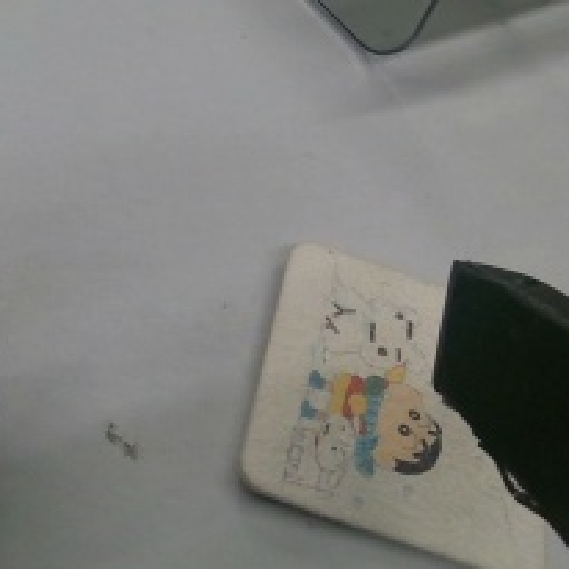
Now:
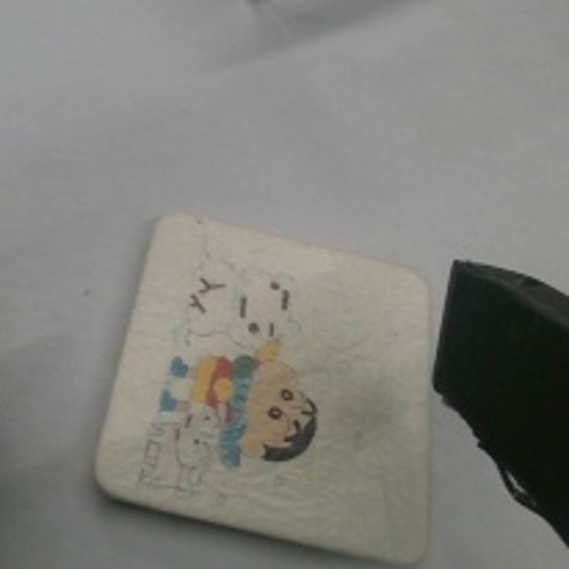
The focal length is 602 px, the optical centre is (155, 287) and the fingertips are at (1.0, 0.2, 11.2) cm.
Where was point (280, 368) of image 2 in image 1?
[407, 389]
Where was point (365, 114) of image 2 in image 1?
[470, 172]
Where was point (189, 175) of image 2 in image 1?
[314, 210]
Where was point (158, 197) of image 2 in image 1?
[288, 227]
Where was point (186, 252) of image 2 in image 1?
[320, 278]
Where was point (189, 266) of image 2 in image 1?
[322, 291]
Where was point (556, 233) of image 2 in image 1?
out of view
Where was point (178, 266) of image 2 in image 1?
[313, 290]
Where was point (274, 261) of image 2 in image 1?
[399, 294]
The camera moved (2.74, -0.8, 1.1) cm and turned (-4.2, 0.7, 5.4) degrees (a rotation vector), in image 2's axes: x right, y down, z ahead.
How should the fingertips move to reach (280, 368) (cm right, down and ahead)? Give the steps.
In image 1: (407, 389)
Lens distortion: small
Without the rotation = (407, 389) rotated by (4.2, -0.7, -5.4) degrees = (403, 320)
Shift in x = 403 - 280 = 123 px
Pixels from centre = 403 - 155 = 248 px
Depth = (focal length * move right - pixels from centre * move ahead) / shift = (602 * 2.74 - 248 * 1.1) / 123 = (1649.48 - 272.8) / 123 = 1376.68 / 123 = 11.2 cm
Right of the camera = (x - centre x) * depth / focal length = (280 - 155) * 11.2 / 602 = 2.3 cm
Down from the camera = (y - centre y) * depth / focal length = (368 - 287) * 11.2 / 602 = 1.5 cm
Offset = (right, down, depth) - fingertips = (2.3, 1.5, 11.2) - (1.0, 0.2, 11.2) = (1.3, 1.3, 0.0) cm
If I closed now, would that point be between the fingertips? maybe
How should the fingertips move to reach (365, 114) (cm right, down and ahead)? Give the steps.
In image 1: (470, 172)
Lens distortion: small
Without the rotation = (470, 172) rotated by (4.2, -0.7, -5.4) degrees = (452, 97)
Shift in x = 452 - 365 = 87 px
Pixels from centre = 452 - 155 = 297 px
Depth = (focal length * move right - pixels from centre * move ahead) / shift = (602 * 2.74 - 297 * 1.1) / 87 = (1649.48 - 326.7) / 87 = 1322.78 / 87 = 15.2 cm
Right of the camera = (x - centre x) * depth / focal length = (365 - 155) * 15.2 / 602 = 5.3 cm
Down from the camera = (y - centre y) * depth / focal length = (114 - 287) * 15.2 / 602 = -4.4 cm
Offset = (right, down, depth) - fingertips = (5.3, -4.4, 15.2) - (1.0, 0.2, 11.2) = (4.3, -4.6, 4.0) cm
If I closed now, would that point be between the fingertips? no
